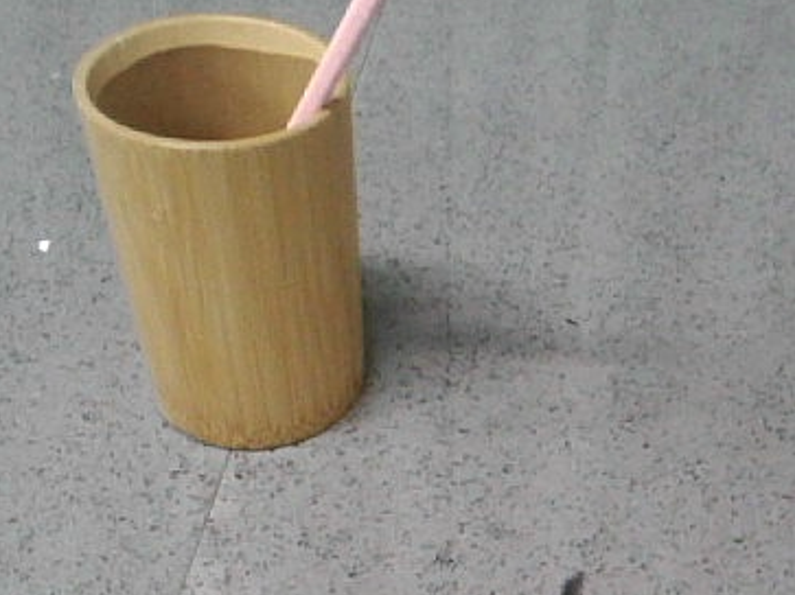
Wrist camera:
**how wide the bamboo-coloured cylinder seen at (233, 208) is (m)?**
0.077

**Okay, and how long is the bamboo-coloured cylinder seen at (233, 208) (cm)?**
14.9

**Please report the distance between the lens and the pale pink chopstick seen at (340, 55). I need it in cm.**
31.2

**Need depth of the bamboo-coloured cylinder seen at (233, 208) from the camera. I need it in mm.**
321

